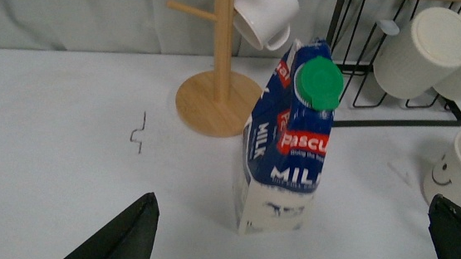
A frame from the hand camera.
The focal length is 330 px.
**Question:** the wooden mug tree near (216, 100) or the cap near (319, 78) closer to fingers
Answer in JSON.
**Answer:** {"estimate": "cap"}

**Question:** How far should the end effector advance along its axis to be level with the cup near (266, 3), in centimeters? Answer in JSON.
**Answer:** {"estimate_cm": 31.2}

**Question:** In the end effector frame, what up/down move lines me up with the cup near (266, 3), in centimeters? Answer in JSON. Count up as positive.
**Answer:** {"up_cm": 0.4}

